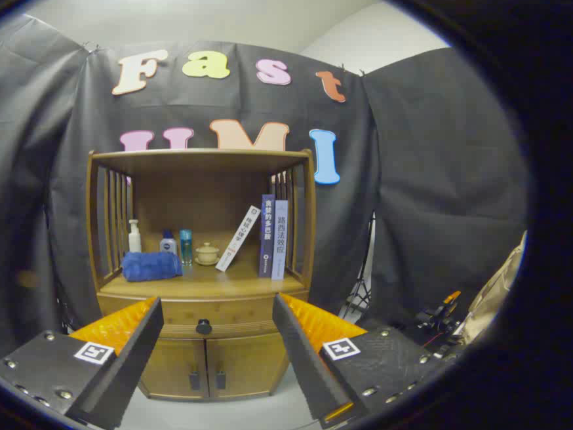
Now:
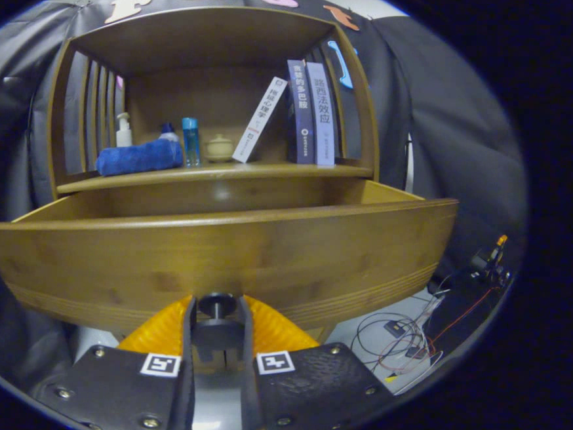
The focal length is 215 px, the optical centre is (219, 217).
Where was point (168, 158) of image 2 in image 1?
[172, 271]
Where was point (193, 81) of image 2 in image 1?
[189, 189]
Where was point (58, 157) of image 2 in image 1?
[97, 266]
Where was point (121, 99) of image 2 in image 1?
[130, 198]
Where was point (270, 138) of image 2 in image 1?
[245, 240]
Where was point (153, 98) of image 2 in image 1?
[157, 201]
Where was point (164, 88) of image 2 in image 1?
[166, 193]
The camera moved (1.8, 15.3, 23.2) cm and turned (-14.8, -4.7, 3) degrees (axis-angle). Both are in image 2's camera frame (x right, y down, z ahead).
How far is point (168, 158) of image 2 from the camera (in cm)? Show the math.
Same point in image 1: (172, 271)
Lens distortion: too large to triangulate
Estimated depth ≈ 39.5 cm
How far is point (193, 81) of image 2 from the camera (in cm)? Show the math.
Same point in image 1: (189, 189)
Lens distortion: too large to triangulate
Estimated depth ≈ 52.9 cm
